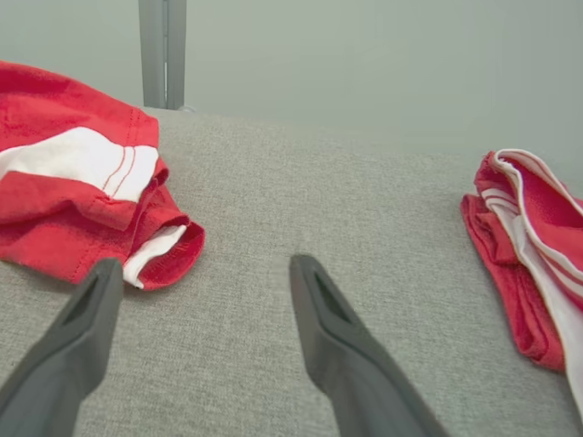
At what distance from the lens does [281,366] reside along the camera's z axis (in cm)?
18.1

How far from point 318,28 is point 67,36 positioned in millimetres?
402

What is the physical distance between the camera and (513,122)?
759mm

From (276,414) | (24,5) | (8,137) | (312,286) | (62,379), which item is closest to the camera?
(62,379)

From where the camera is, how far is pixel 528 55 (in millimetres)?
701

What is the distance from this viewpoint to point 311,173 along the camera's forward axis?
320mm

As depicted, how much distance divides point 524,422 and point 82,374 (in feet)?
0.60

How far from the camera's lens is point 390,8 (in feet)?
2.15

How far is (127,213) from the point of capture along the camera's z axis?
0.18m

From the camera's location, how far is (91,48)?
65.1cm

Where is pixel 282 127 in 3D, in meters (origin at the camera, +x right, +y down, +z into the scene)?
(-0.009, -0.081, 0.391)

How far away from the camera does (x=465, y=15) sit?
2.190 feet

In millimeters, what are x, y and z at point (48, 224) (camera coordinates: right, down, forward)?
(-113, 2, 179)

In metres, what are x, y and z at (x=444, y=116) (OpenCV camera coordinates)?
(0.237, -0.163, 0.751)

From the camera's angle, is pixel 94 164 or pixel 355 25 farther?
pixel 355 25

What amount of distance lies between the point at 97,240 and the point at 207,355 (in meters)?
0.07

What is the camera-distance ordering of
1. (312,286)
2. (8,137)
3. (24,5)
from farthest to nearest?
(24,5)
(8,137)
(312,286)

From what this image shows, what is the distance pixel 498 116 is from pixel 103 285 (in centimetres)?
77.5

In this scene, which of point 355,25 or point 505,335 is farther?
point 355,25

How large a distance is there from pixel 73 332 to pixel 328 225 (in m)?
0.20

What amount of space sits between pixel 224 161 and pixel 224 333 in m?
0.16

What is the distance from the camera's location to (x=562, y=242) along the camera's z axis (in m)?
0.26
